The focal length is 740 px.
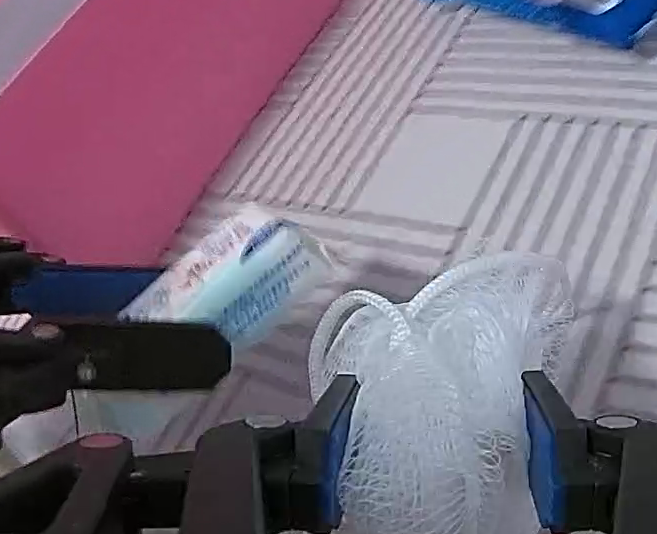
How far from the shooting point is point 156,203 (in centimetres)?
33.4

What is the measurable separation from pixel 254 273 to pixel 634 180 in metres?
0.134

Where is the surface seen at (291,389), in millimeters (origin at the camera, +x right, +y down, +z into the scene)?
(-13, 42, 255)

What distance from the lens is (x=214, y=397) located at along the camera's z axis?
0.886ft

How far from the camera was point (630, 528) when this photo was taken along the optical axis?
2.63 inches

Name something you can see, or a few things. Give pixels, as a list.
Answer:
- white mesh bath sponge (444, 382)

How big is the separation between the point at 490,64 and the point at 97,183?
0.178m

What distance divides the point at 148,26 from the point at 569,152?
0.619 ft

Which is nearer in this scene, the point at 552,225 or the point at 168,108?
the point at 552,225

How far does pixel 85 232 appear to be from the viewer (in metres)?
0.306

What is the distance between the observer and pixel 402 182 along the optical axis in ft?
0.962

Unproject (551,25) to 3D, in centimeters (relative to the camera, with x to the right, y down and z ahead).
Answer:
(9.7, -10.7, 30.8)

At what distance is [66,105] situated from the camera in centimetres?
28.9

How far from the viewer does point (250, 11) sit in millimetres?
360

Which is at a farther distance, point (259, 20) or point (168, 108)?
point (259, 20)

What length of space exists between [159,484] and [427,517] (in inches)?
2.40

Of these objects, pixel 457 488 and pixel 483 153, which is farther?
pixel 483 153

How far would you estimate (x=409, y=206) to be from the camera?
0.284 m
